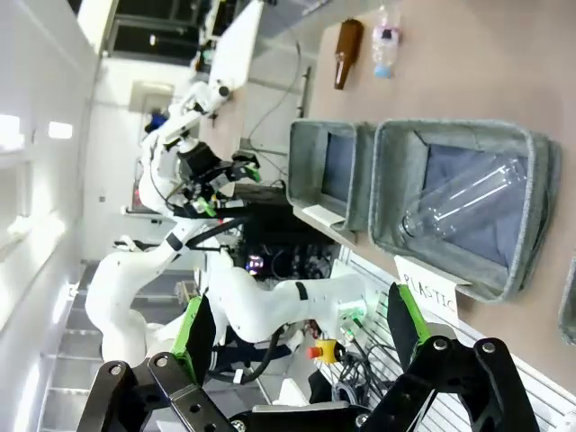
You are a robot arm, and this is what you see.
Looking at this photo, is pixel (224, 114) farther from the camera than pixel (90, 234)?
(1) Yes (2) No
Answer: 2
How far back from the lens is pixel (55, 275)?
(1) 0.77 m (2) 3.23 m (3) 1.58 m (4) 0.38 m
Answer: 2
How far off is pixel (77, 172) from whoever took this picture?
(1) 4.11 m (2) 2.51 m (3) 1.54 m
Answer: 1
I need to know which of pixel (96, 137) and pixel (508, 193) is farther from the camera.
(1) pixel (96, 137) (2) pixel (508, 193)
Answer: 1
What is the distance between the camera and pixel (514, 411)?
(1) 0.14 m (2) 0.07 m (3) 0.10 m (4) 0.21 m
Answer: 2
